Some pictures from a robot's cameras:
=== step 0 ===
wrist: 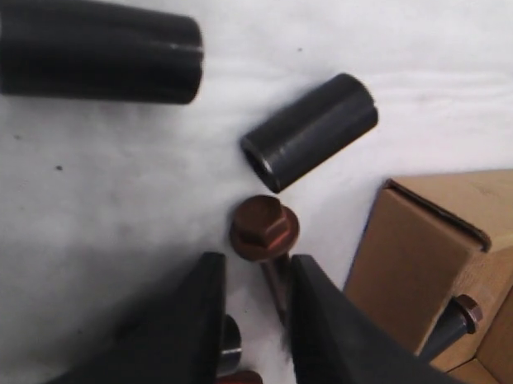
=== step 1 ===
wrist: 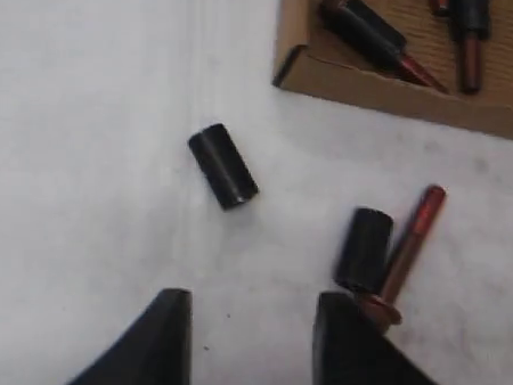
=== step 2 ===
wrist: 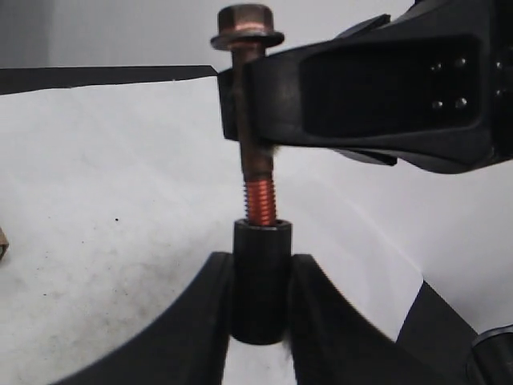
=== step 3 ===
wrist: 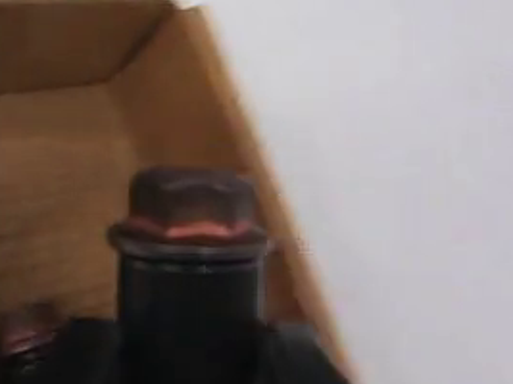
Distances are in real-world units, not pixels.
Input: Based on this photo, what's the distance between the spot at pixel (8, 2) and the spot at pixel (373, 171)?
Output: Around 4.9 inches.
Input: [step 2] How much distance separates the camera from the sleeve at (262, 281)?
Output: Around 4.3 inches.
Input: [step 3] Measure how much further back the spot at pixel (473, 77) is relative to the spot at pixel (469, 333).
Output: Around 1.6 inches.
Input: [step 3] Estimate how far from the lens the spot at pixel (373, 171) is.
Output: Around 10.9 inches.
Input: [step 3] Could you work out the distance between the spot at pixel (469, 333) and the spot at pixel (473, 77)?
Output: Around 3.4 inches.
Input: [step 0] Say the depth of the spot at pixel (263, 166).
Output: Around 3.9 inches.
